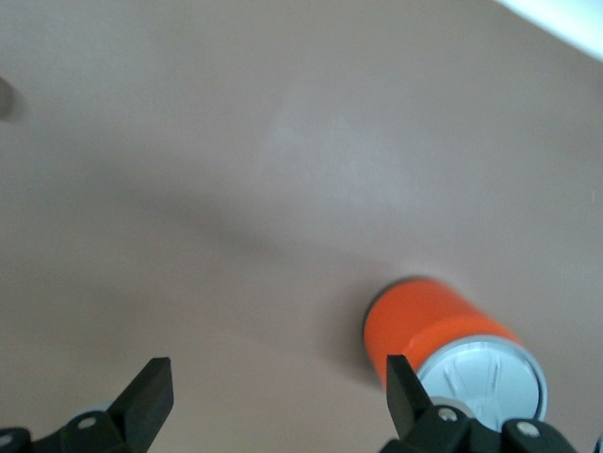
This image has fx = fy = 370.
**Question:** What's the range from the camera to the spot at (469, 106)? Use inches. Leave out the unit.
**Answer:** 22.2

**Question:** Camera-to-spot at (83, 340) range? Use inches. Leave out the unit.
**Answer:** 23.9

**Question:** I want to know how far the spot at (44, 157) is from the camera. Use inches. Leave out the unit.
**Answer:** 21.9

**Question:** distance between the spot at (531, 327) and the spot at (83, 340)? Use inches. Leave out the unit.
**Answer:** 30.1

**Question:** Less than 10 in between the lens and the spot at (531, 327)?
**Answer:** No

